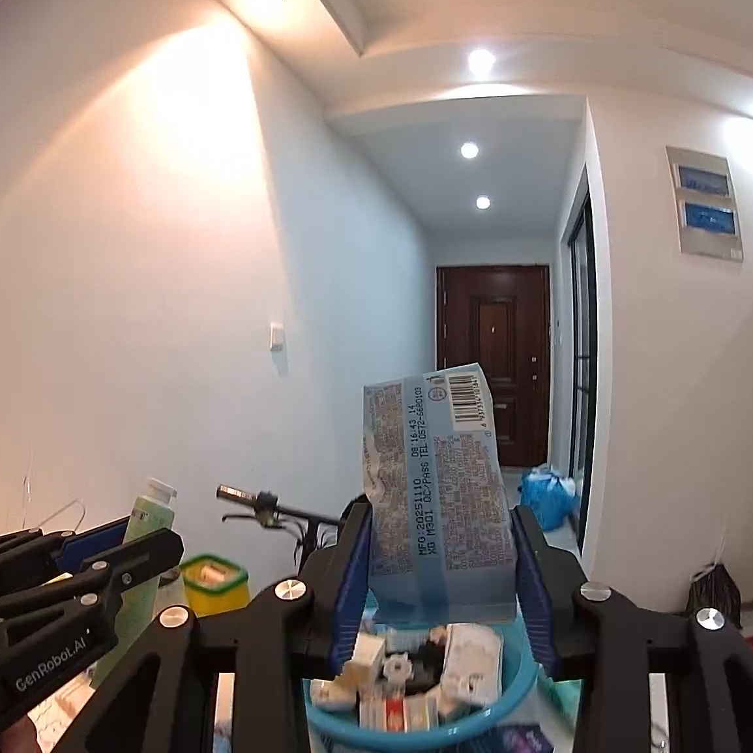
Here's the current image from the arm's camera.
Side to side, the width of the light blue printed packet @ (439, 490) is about 4 centimeters.
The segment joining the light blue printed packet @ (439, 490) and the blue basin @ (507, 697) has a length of 37 centimeters.
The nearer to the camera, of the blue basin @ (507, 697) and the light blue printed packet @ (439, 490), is the light blue printed packet.
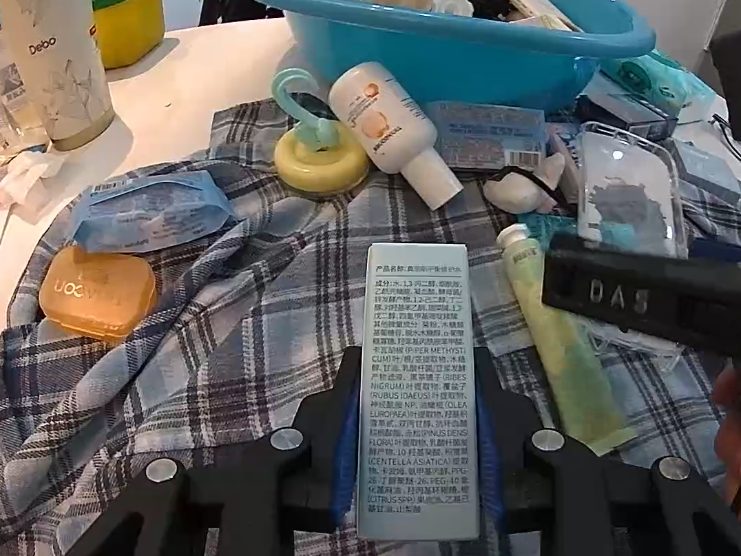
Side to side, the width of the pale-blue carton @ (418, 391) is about 3 centimeters.
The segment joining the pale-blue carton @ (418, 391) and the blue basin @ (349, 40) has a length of 22 centimeters.
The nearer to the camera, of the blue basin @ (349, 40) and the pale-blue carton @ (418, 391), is the pale-blue carton.
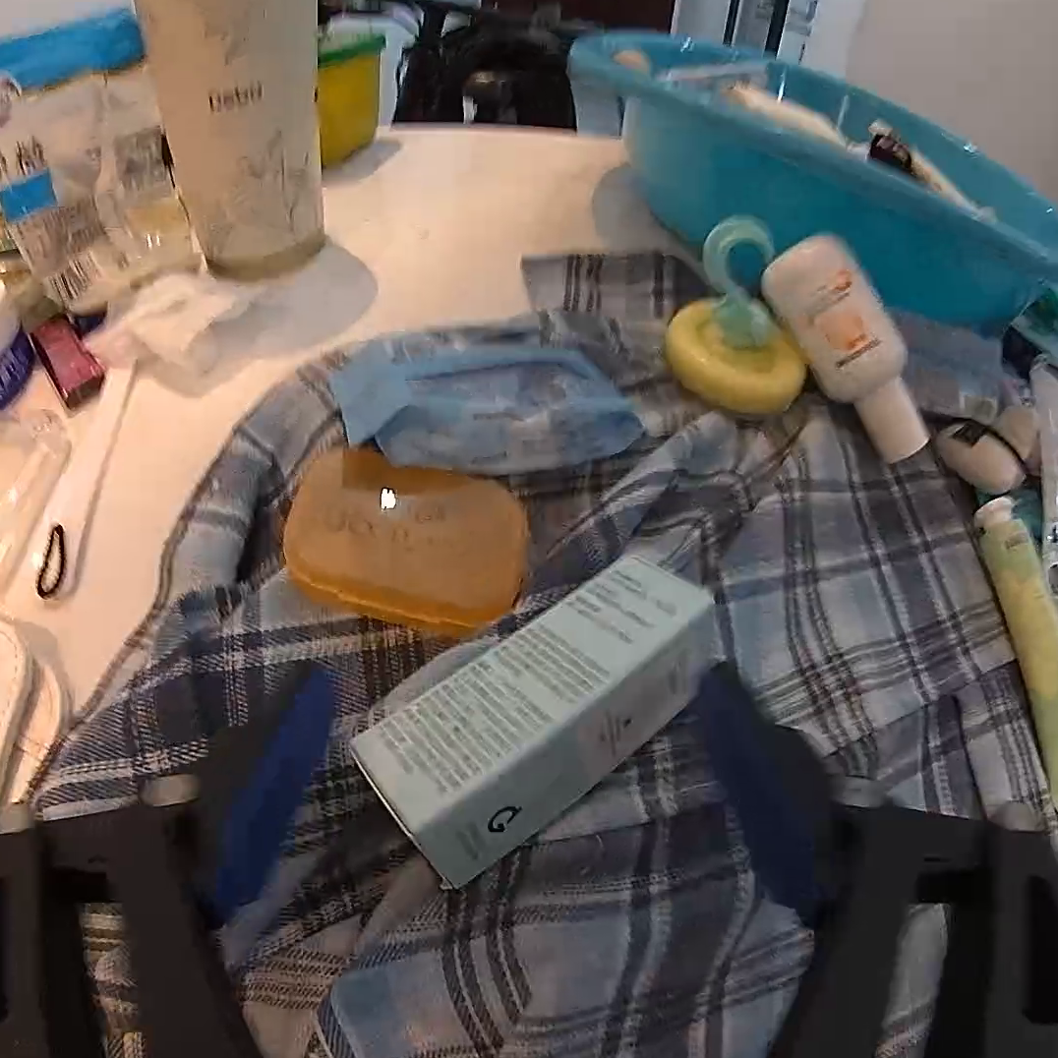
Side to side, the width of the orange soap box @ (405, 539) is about 4 centimeters.
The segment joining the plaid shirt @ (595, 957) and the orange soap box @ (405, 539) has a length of 11 centimeters.
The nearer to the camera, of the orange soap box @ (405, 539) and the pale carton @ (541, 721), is the pale carton.
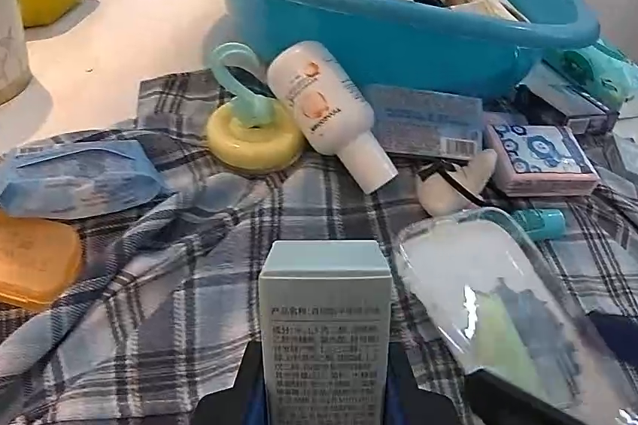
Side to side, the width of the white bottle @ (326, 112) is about 4 centimeters.
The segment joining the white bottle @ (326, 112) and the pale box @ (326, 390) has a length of 16 centimeters.
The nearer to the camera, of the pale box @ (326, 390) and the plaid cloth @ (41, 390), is the pale box.
